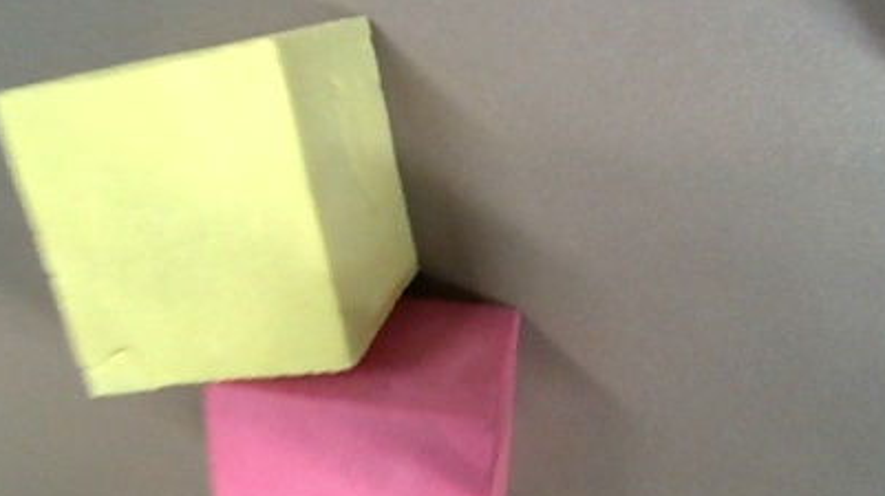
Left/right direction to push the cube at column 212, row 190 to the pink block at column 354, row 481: right.
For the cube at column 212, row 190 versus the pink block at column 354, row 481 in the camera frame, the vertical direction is up.
